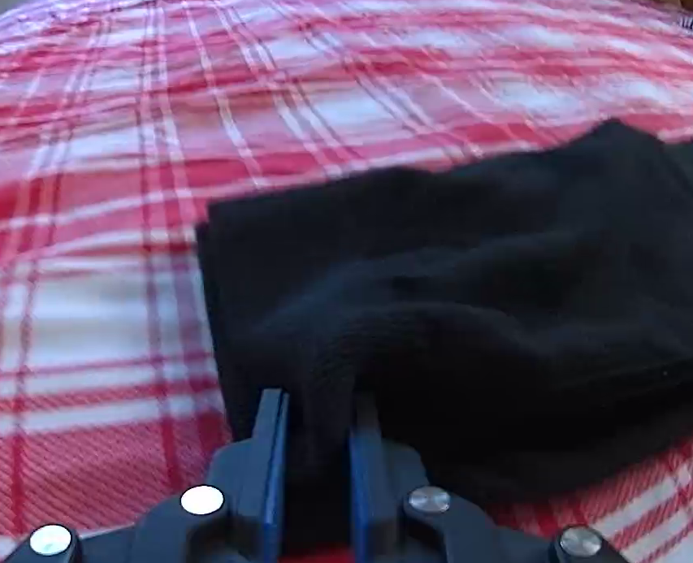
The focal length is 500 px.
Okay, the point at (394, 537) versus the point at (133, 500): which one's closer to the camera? The point at (394, 537).
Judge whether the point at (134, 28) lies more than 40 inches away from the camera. No.
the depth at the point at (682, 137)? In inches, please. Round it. 13 inches.
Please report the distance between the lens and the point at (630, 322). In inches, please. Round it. 7 inches.
